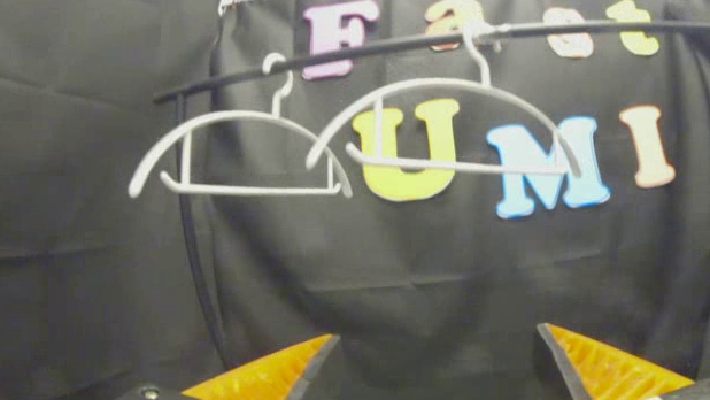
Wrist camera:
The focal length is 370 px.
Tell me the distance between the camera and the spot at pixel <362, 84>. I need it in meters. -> 0.742
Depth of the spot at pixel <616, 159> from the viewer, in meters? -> 0.641
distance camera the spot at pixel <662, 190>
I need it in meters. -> 0.623
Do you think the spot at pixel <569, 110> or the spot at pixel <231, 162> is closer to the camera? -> spot at pixel <569, 110>
